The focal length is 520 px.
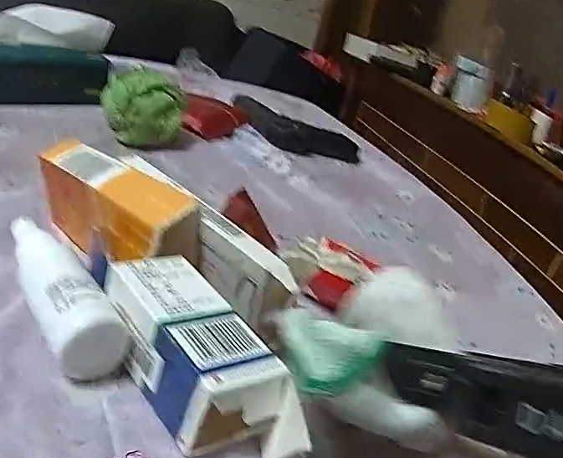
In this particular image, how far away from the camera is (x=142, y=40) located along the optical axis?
147.3 cm

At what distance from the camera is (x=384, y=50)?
4.256 feet

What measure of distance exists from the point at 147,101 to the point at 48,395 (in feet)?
1.023

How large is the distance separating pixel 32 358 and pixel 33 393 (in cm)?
1.9

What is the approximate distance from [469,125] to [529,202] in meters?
0.220

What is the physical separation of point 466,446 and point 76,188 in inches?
9.18

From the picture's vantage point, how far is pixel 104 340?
175 mm

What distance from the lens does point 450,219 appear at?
55.0cm

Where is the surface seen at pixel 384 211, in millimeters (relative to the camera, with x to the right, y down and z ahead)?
(100, -20, 495)

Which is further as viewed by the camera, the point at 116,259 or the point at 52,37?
the point at 52,37

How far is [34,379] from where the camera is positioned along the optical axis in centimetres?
17.1

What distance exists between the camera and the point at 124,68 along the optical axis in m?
0.656

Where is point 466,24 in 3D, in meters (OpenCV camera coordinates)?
(0.568, -0.606, 1.363)

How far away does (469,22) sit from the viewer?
135.1cm

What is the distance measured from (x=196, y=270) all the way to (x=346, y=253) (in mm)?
120

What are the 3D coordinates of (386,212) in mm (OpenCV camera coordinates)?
(103, -19, 497)

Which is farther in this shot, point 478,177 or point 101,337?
point 478,177

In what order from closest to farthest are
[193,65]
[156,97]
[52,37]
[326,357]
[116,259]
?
1. [326,357]
2. [116,259]
3. [156,97]
4. [52,37]
5. [193,65]

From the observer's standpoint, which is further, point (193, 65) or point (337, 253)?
point (193, 65)

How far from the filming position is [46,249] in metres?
0.208

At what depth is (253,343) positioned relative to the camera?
18.2 centimetres

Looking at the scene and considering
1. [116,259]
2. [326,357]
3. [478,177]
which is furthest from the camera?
[478,177]

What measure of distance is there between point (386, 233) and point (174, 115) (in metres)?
0.205
